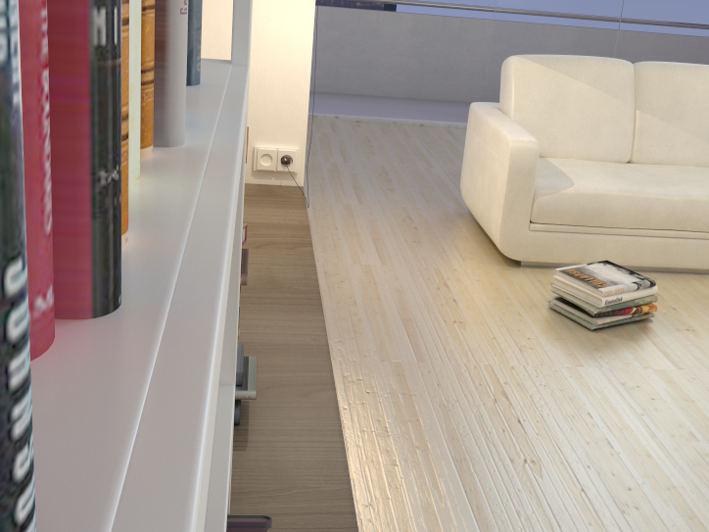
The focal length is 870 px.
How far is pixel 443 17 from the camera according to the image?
7534mm

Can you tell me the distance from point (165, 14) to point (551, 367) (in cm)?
244

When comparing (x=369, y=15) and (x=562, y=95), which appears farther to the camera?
(x=369, y=15)

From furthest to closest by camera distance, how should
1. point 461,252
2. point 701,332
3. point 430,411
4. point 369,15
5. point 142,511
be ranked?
1. point 369,15
2. point 461,252
3. point 701,332
4. point 430,411
5. point 142,511

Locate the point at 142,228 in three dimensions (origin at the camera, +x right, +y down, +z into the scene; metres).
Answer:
(-0.12, -0.02, 0.47)

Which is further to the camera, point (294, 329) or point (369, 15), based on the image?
point (369, 15)

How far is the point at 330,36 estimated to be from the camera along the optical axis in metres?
7.50

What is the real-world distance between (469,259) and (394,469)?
1.73 meters

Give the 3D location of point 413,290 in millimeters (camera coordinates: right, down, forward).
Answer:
(233, 96, 3425)

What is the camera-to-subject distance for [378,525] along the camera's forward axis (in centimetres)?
202

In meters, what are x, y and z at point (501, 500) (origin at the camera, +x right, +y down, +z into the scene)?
(0.36, 0.57, 2.16)

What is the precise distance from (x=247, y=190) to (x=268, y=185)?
14cm

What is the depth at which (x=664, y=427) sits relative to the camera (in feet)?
8.40

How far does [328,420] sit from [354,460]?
0.20 m

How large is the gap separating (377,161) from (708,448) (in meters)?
3.33

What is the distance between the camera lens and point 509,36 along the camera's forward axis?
6.56 metres

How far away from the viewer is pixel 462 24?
7573 mm

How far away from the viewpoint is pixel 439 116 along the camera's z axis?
7.00 m

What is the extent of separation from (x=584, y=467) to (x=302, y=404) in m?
0.77

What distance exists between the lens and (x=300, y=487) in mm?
1859

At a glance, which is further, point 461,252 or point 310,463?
point 461,252

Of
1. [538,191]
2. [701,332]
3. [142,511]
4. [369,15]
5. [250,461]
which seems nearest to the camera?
[142,511]

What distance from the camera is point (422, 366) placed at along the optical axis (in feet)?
9.20
